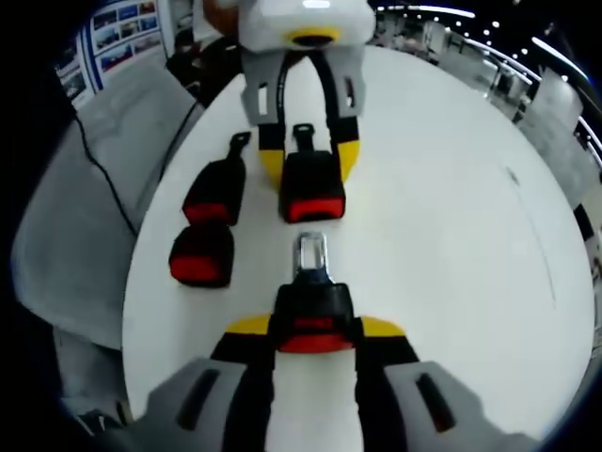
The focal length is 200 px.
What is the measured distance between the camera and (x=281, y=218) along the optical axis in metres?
0.179

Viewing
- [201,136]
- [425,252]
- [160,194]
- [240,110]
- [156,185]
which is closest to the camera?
[425,252]

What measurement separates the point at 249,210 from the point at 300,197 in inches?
2.32

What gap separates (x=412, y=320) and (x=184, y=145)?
0.371 metres

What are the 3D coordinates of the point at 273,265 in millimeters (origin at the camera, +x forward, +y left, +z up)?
(158, 28, -28)

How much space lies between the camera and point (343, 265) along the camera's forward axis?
15.7 cm

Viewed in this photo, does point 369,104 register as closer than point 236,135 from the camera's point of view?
No

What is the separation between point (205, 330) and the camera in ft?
0.425

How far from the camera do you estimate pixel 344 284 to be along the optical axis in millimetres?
132

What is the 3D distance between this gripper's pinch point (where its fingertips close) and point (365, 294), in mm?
46

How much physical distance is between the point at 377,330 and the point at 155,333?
0.601 feet

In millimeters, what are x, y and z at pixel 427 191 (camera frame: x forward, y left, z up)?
(195, -137, 44)

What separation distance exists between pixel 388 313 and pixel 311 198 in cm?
10.8

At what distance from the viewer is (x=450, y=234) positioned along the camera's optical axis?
0.167m

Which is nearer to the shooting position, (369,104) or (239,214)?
(239,214)

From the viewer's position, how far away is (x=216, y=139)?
0.829 feet

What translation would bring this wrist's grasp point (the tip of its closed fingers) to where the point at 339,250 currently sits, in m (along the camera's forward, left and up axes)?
(0.037, -0.022, 0.045)

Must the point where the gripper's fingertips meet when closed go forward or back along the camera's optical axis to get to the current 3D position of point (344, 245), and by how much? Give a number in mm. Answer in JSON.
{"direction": "forward", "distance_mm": 40}

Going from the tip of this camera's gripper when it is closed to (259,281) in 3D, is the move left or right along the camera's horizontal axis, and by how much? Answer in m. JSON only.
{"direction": "left", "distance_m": 0.042}

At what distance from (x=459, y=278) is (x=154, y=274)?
296mm

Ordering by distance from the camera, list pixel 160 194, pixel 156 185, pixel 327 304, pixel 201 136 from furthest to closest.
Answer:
pixel 201 136 > pixel 156 185 > pixel 160 194 > pixel 327 304

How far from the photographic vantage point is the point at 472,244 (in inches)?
6.31

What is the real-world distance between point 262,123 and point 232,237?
98 millimetres

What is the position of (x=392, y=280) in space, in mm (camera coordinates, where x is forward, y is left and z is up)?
(148, -69, -41)

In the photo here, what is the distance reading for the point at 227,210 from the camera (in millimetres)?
155

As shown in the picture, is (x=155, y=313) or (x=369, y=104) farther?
(x=369, y=104)

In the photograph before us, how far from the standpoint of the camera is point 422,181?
203mm
